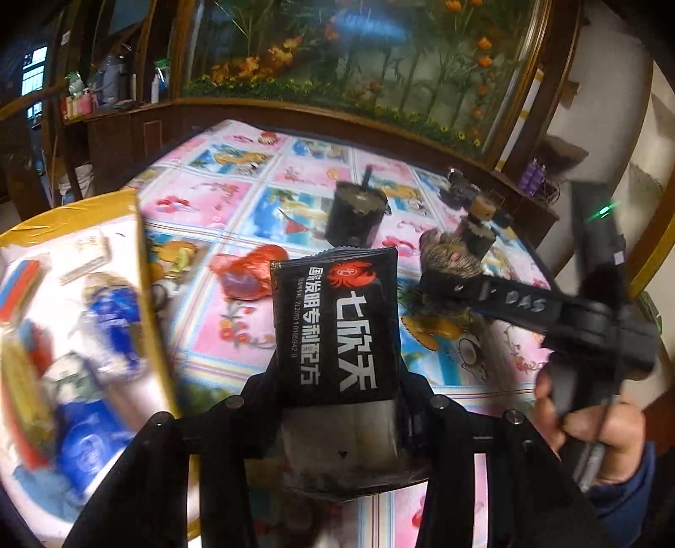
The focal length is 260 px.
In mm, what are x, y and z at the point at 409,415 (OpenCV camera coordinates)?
(25, 45, 79)

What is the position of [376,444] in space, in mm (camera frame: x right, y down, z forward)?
(14, 56, 77)

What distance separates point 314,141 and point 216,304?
0.525 m

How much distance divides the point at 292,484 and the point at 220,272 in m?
0.169

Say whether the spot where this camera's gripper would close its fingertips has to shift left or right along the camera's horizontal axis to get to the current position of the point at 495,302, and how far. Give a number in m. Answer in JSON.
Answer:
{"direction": "right", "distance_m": 0.085}

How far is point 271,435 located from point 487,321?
282 mm

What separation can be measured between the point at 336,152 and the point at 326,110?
780mm

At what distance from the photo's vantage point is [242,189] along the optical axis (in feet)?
1.098

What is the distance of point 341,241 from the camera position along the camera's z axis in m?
0.281

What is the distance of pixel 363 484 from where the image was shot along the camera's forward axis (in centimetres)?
7.0

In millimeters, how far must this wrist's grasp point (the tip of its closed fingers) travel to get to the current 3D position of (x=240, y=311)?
108

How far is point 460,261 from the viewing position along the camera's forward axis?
18.5cm

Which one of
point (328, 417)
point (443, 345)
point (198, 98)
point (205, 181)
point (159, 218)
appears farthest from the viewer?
point (198, 98)

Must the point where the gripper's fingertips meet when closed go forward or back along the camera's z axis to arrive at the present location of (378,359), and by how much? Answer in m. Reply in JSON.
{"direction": "back", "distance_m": 0.034}

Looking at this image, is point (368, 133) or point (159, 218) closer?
point (159, 218)

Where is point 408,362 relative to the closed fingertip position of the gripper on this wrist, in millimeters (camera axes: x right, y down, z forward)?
(61, 32, 79)

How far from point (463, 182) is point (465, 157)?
2.813ft

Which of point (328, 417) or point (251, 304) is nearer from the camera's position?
point (328, 417)

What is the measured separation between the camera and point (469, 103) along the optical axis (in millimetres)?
1038

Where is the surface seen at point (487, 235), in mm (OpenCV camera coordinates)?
(207, -67, 311)

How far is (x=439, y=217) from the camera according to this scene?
43.1cm

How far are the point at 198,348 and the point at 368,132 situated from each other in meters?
1.257

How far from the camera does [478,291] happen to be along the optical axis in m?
0.134

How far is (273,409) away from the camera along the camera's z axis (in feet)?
0.270

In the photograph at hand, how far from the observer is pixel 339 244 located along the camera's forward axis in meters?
0.283

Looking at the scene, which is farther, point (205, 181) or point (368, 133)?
point (368, 133)

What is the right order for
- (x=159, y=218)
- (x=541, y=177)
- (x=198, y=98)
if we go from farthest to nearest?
(x=541, y=177), (x=198, y=98), (x=159, y=218)
